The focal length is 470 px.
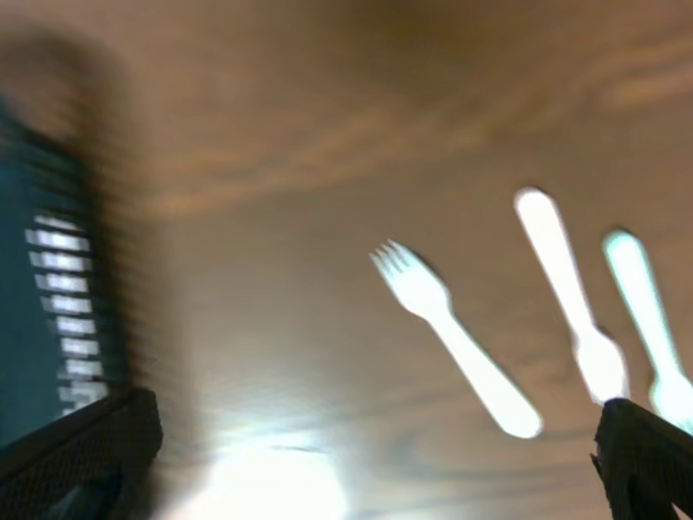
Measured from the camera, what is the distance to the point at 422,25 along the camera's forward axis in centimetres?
33.0

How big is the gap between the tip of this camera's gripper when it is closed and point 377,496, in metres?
0.27

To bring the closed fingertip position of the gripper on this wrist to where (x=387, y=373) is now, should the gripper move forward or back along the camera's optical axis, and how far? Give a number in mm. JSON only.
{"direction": "forward", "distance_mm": 232}

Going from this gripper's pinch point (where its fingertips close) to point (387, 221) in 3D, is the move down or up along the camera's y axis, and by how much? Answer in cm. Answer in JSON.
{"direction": "up", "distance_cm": 6.1}

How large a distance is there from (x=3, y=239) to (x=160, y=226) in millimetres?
106

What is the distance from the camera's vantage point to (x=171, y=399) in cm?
33.1

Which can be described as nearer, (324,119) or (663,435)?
(663,435)

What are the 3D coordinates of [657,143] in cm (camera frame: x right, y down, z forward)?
(22.5, -8.4, 32.3)

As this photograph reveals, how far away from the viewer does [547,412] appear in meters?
0.32

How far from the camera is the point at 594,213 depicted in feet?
1.06

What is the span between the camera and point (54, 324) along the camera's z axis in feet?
1.08

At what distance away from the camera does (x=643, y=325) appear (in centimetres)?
32.1

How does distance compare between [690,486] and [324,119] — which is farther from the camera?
[324,119]

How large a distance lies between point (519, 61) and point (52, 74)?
0.33 metres

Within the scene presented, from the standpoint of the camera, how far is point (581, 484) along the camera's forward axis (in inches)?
12.66

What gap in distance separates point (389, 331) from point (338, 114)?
0.16 metres

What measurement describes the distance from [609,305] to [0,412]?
42.6 centimetres

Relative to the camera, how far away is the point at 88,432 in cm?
8.0

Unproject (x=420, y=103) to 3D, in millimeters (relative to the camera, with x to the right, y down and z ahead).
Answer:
(53, -111, 329)

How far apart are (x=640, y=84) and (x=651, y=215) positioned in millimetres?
96

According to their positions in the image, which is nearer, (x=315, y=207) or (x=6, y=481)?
(x=6, y=481)

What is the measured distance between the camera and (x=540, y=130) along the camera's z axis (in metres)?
0.33

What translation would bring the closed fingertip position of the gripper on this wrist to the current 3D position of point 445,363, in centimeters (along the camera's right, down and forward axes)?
(6.4, 3.8, 23.1)

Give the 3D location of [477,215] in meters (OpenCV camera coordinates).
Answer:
(0.093, -0.031, 0.326)

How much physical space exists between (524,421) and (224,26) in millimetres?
351
